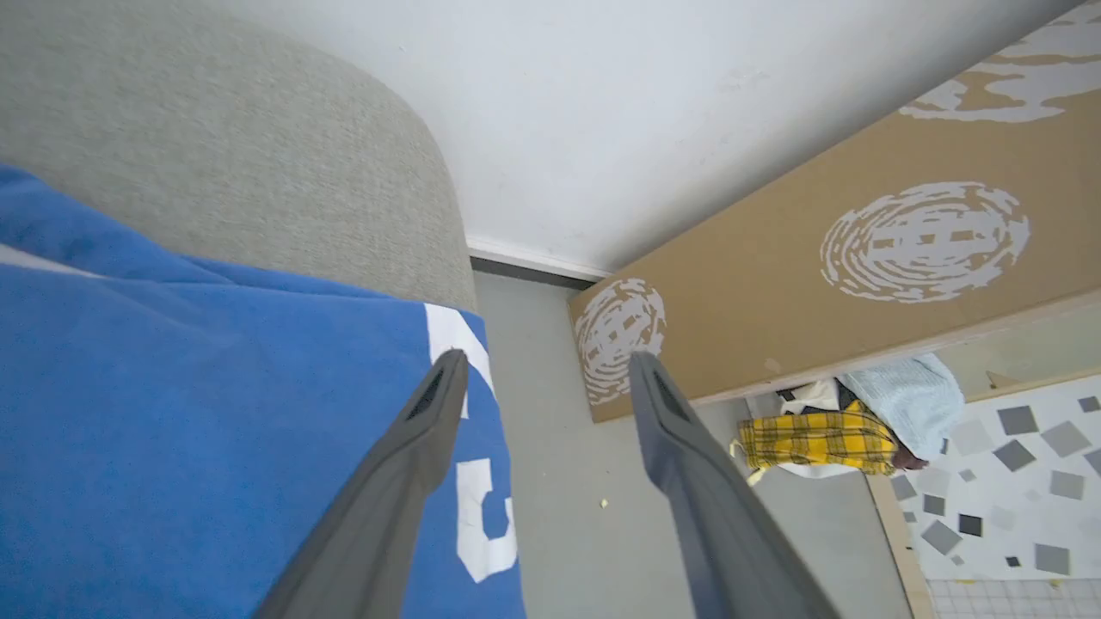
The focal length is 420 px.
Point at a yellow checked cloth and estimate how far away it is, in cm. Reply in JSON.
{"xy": [785, 431], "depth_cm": 87.3}
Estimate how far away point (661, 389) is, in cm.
8.8
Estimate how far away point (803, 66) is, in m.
0.418
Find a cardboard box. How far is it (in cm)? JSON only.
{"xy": [919, 242], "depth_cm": 37.8}
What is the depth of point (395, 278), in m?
0.235
